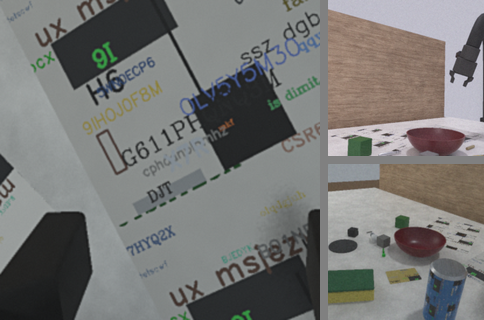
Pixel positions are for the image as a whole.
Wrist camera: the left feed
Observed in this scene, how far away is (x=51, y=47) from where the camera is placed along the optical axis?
0.371m

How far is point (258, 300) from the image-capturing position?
0.346 meters

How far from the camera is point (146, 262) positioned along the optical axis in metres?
0.371

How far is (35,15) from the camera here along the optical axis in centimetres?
37.1

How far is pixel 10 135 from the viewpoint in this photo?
1.293 feet

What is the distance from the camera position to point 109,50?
356mm

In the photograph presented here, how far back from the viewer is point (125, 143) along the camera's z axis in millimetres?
362
